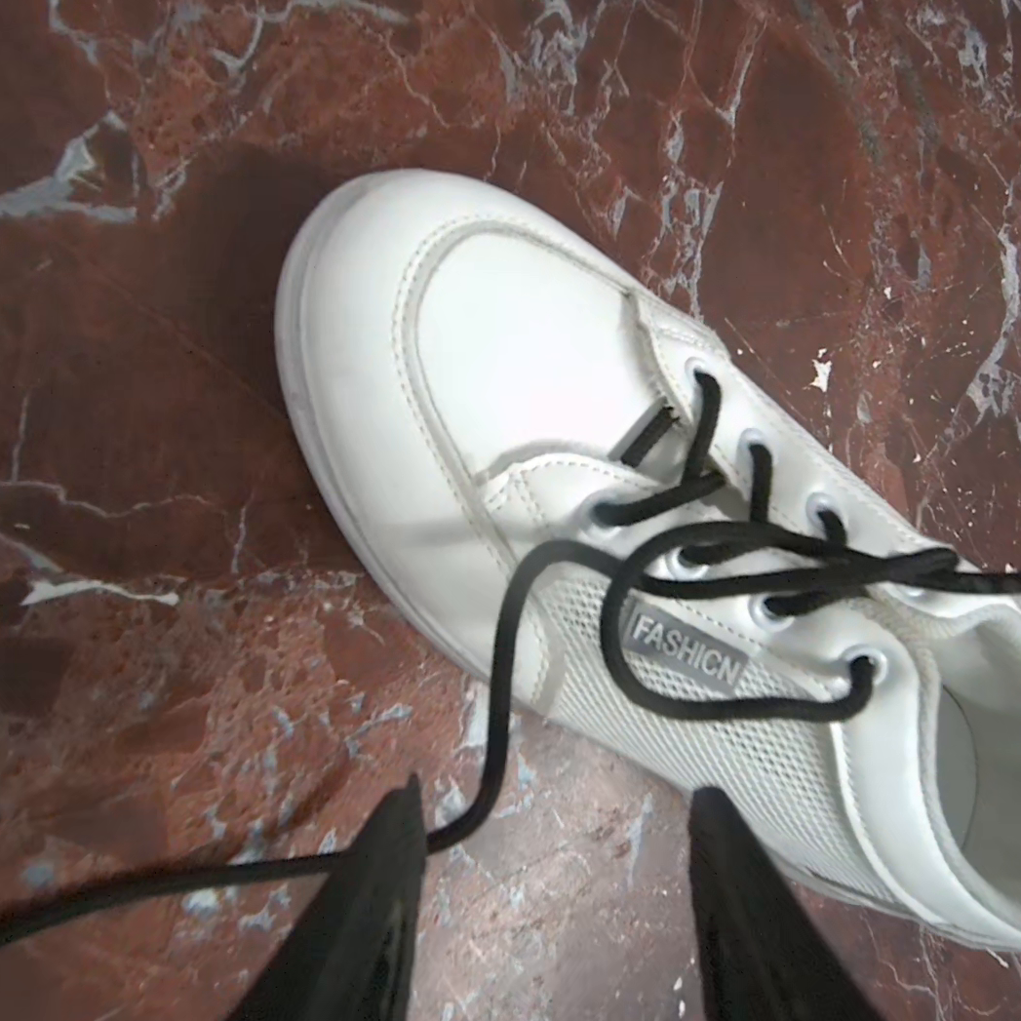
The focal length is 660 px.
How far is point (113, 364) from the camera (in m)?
0.14
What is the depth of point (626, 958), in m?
0.18
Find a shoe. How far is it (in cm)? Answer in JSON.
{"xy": [512, 406], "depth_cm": 13.1}
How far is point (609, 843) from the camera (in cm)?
18.0
